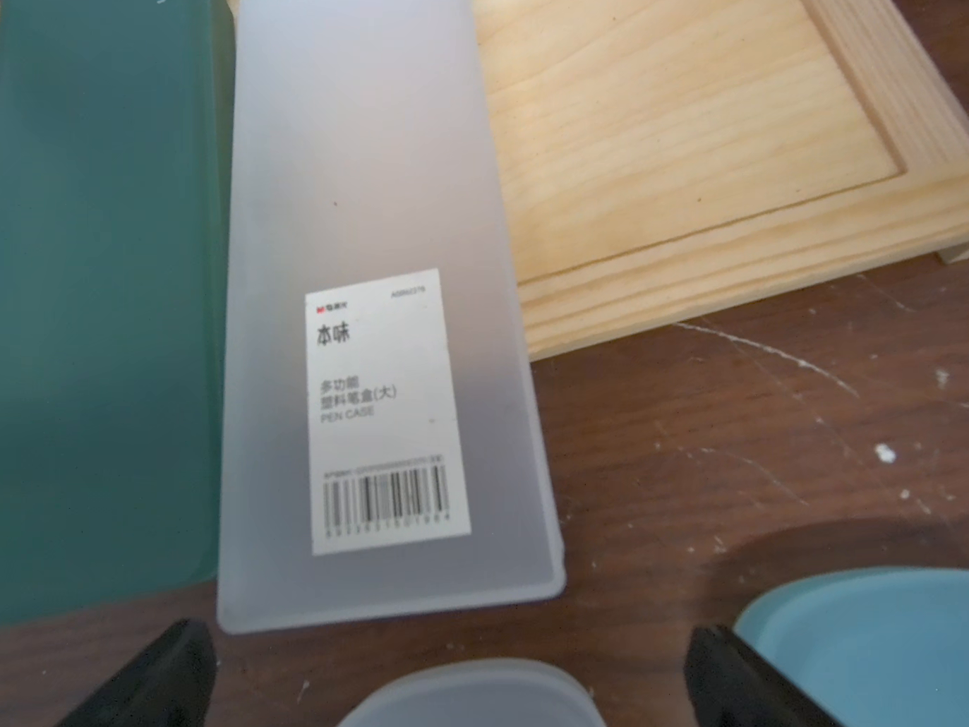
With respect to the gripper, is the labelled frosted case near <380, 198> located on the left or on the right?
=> Left
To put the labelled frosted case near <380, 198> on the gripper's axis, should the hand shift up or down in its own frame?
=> Up
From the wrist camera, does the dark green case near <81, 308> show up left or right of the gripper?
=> Left
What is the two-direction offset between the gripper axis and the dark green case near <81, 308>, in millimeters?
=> Left 99 millimeters; up 41 millimeters
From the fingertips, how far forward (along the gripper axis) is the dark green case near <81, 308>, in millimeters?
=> 57 millimeters
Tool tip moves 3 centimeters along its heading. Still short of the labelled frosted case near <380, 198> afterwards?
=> Yes
